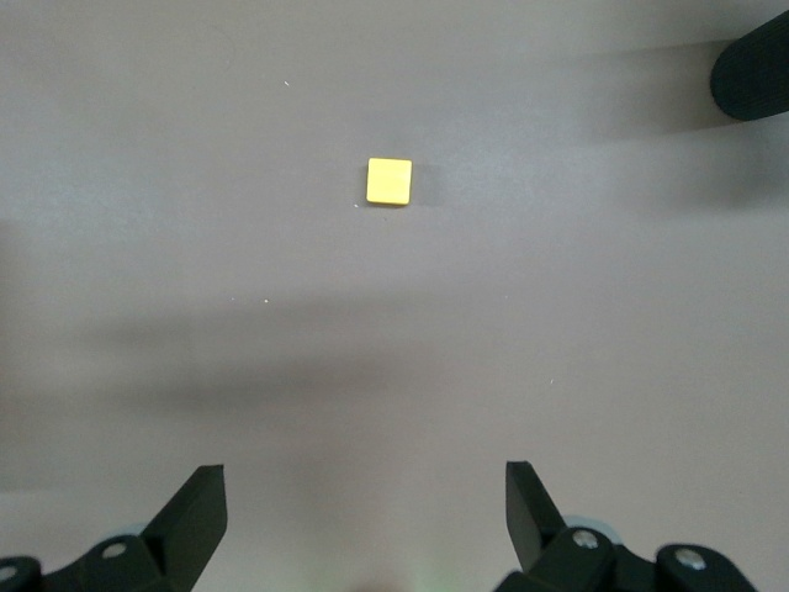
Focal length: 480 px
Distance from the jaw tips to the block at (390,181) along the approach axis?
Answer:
Roughly 41.5 centimetres
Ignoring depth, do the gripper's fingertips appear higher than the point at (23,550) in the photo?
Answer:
Yes
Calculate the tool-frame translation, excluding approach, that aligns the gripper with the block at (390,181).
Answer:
0.6 centimetres to the right and 14.9 centimetres up
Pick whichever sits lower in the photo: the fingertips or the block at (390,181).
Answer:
The fingertips
